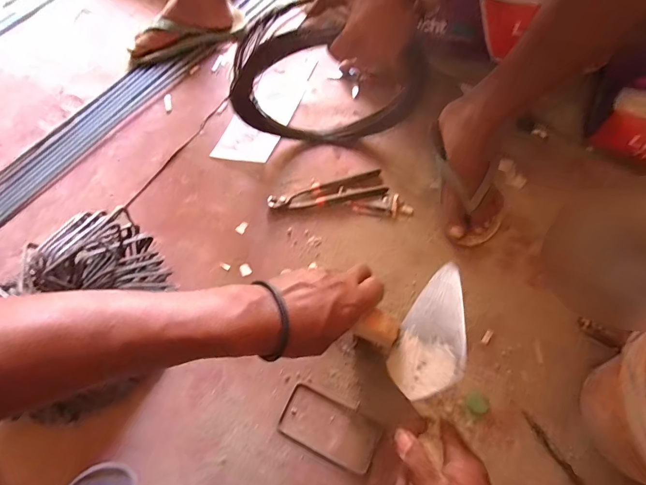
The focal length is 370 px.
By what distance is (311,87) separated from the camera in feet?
2.741

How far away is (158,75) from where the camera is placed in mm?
849

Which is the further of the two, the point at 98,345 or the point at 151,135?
the point at 151,135

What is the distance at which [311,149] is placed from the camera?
0.749 metres

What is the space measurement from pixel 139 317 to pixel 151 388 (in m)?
0.384

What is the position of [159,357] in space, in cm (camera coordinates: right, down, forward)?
(-11.6, 8.1, 26.3)

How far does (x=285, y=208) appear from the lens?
2.260ft

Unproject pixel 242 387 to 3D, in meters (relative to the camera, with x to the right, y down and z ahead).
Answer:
(-0.122, 0.220, 0.564)

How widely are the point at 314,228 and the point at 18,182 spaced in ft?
1.932

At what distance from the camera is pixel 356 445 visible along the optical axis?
53.1cm

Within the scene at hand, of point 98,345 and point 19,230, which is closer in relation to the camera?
point 98,345

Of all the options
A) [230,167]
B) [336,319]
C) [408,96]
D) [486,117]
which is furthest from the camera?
[230,167]

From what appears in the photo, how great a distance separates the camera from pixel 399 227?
0.680m

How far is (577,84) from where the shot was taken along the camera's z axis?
0.717 m

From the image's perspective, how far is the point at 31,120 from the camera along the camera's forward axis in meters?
0.809

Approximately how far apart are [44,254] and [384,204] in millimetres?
531

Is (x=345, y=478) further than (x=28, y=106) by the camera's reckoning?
No

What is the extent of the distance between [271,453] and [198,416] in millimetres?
120

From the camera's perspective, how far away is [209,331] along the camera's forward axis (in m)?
0.267

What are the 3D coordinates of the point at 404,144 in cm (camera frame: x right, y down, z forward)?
(17.3, -20.8, 78.9)

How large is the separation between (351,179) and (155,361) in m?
0.530

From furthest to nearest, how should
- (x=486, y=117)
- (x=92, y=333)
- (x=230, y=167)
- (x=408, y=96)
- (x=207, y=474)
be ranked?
(x=230, y=167) > (x=408, y=96) > (x=486, y=117) > (x=207, y=474) > (x=92, y=333)

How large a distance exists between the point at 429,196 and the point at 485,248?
14.0 cm
